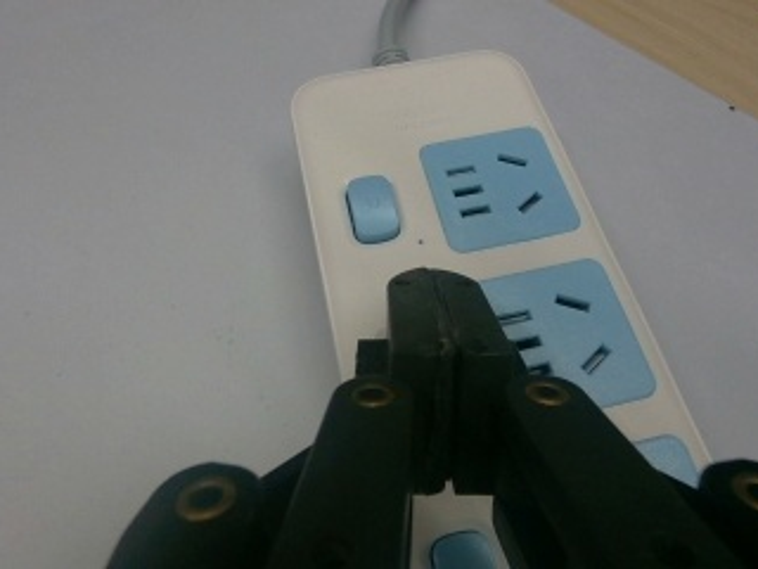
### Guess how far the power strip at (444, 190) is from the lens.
13.1cm

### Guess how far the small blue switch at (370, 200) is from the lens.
12.8cm

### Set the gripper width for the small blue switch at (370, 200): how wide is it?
1.2cm

